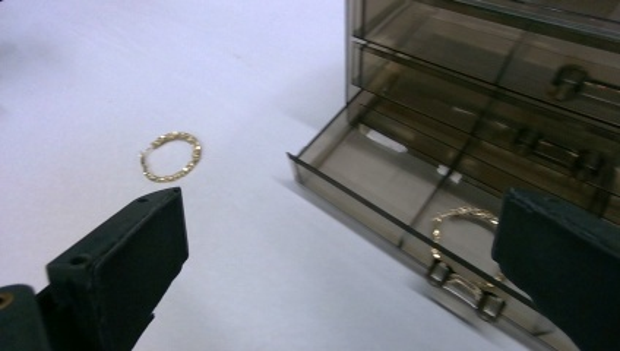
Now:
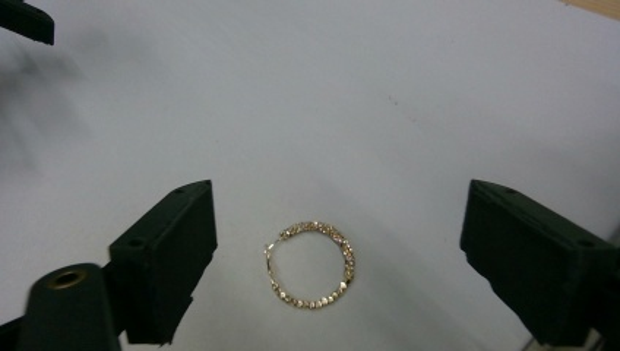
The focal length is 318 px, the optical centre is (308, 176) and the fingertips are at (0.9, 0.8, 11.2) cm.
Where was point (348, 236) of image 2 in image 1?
[198, 138]
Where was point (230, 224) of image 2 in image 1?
[118, 146]
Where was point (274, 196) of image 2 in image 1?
[149, 125]
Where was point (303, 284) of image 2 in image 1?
[165, 169]
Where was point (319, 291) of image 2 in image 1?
[176, 171]
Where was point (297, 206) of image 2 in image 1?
[165, 128]
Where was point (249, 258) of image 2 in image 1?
[129, 162]
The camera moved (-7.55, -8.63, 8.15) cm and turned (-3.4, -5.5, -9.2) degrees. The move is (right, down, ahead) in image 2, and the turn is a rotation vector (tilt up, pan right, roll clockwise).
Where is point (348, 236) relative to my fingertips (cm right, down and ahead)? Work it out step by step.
Same point in image 1: (198, 138)
Lens distortion: small
With the camera's turn undone = (198, 138) rotated by (3.4, 5.5, 9.2) degrees = (239, 106)
Shift in y = 106 - 236 = -130 px
Pixels from centre = 106 - 176 = -70 px
Depth = (focal length * move down - pixels from centre * move ahead) / shift = (318 * (-8.63) - (-70) * 8.15) / (-130) = (-2744.34 - (-570.5)) / (-130) = -2173.84 / (-130) = 16.7 cm
Right of the camera = (x - centre x) * depth / focal length = (348 - 308) * 16.7 / 318 = 2.1 cm
Down from the camera = (y - centre y) * depth / focal length = (236 - 176) * 16.7 / 318 = 3.2 cm
From the fingertips = (right, down, depth) - fingertips = (2.1, 3.2, 16.7) - (0.9, 0.8, 11.2) = (1.2, 2.4, 5.5) cm
Between the fingers? no
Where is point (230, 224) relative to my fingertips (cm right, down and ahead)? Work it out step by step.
Same point in image 1: (118, 146)
Lens distortion: small
With the camera's turn undone = (118, 146) rotated by (3.4, 5.5, 9.2) degrees = (164, 102)
Shift in y = 102 - 224 = -122 px
Pixels from centre = 102 - 176 = -74 px
Depth = (focal length * move down - pixels from centre * move ahead) / shift = (318 * (-8.63) - (-74) * 8.15) / (-122) = (-2744.34 - (-603.1)) / (-122) = -2141.24 / (-122) = 17.6 cm
Right of the camera = (x - centre x) * depth / focal length = (230 - 308) * 17.6 / 318 = -4.3 cm
Down from the camera = (y - centre y) * depth / focal length = (224 - 176) * 17.6 / 318 = 2.7 cm
From the fingertips = (right, down, depth) - fingertips = (-4.3, 2.7, 17.6) - (0.9, 0.8, 11.2) = (-5.2, 1.9, 6.4) cm
Between the fingers? no
